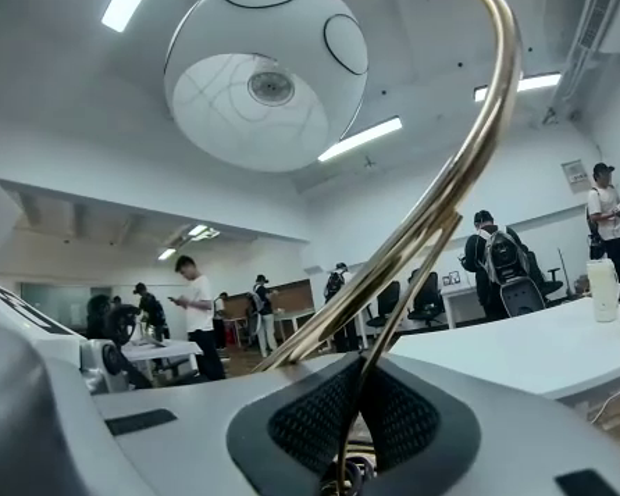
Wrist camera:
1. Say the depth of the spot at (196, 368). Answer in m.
Roughly 1.913 m from the viewpoint.
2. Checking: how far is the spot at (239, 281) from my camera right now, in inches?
It's roughly 219.4 in from the lens.
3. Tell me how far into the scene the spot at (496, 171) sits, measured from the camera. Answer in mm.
It's roughly 2346 mm from the lens.
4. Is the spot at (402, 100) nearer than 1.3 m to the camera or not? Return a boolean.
false
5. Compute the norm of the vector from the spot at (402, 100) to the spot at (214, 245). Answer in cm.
Somewhere around 595.1 cm.
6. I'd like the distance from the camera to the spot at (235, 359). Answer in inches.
The camera is 155.7 in from the spot at (235, 359).
